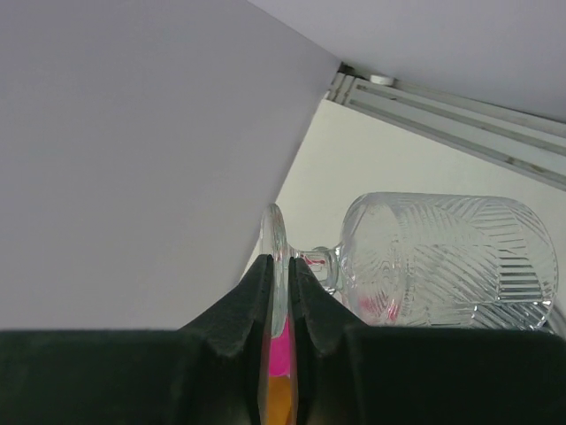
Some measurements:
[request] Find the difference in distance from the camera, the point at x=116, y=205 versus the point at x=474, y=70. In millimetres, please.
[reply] 229mm.
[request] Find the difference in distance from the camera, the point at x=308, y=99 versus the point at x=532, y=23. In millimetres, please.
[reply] 476mm.
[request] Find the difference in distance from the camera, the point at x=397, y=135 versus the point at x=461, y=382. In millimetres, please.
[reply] 577mm.
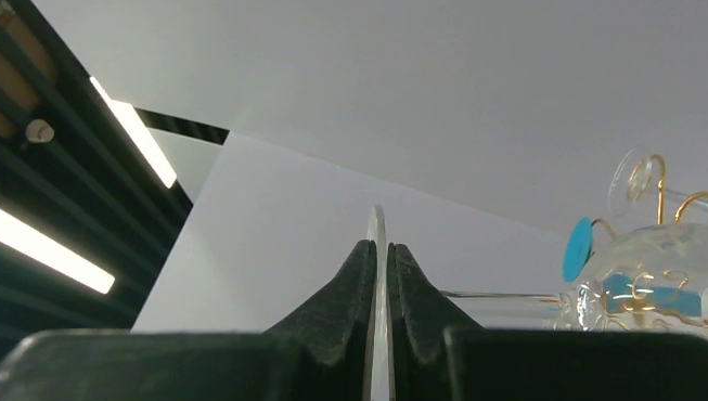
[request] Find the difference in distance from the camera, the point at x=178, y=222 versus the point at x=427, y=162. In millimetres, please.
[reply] 2457mm.
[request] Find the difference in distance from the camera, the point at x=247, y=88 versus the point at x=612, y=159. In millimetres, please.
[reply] 157mm.
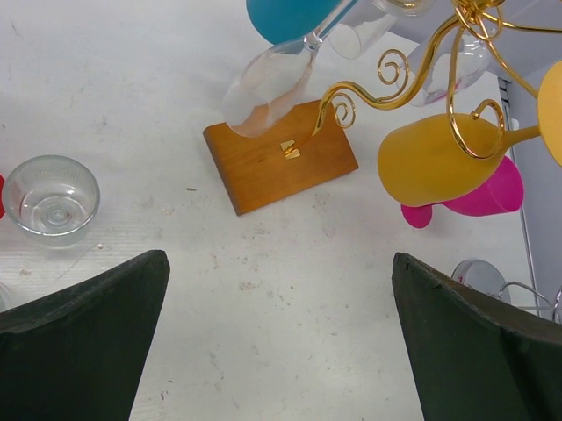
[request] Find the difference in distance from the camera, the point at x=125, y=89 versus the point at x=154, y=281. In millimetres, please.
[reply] 330mm.
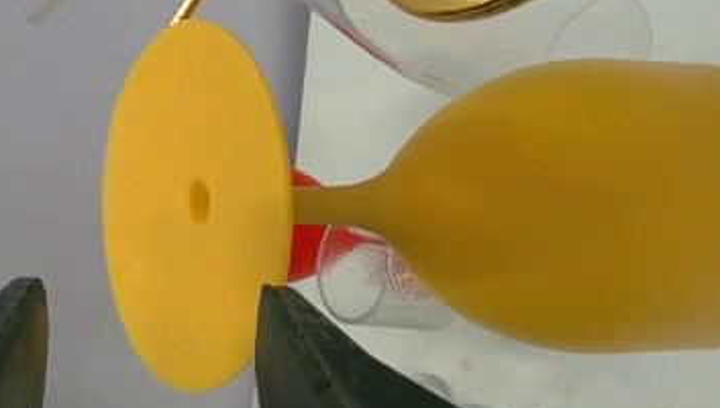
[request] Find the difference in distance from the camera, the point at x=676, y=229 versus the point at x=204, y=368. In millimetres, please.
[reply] 52mm.
